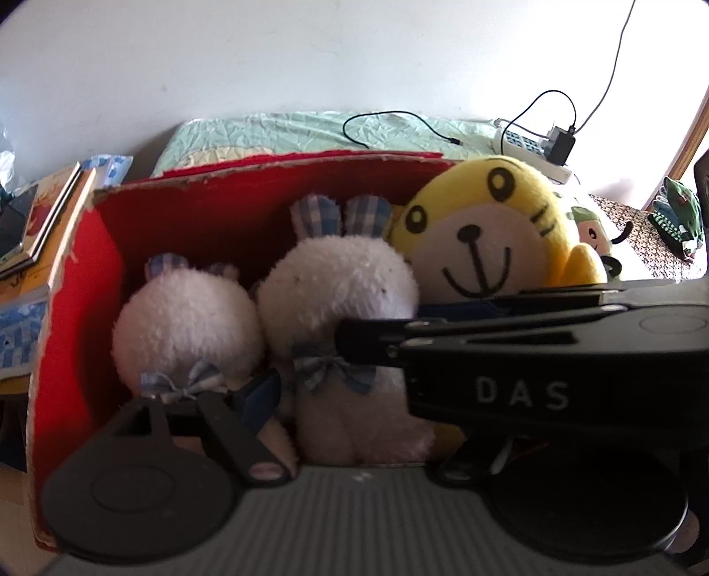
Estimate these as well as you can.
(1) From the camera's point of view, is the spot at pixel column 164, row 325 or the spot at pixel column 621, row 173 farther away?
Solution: The spot at pixel column 621, row 173
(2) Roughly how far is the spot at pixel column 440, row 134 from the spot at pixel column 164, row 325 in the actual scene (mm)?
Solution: Approximately 563 mm
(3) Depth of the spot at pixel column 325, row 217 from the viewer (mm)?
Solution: Approximately 196 mm
